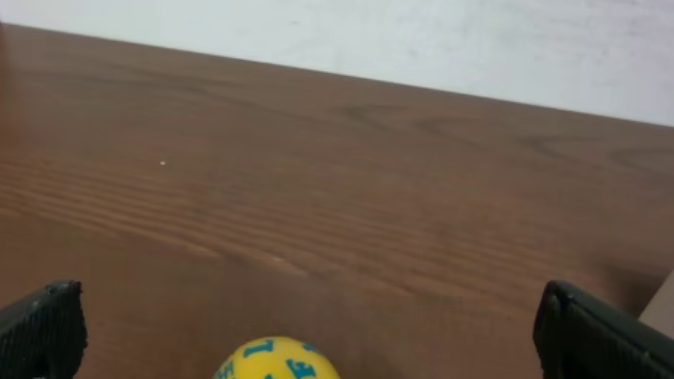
**Question:** can u tell if the ball at (x=276, y=369) is left or right of gripper
**Answer:** left

**Question:** on the wrist cam picture how far up or down is the ball at (x=276, y=369) from where the fingers aim
Use centimetres. No need to be exact. Count down as positive.
**Answer:** 10

**Question:** Along the approach axis, how far is the ball at (x=276, y=369) ahead of the jaws, in centimetres? No need to be exact.
**Answer:** 6

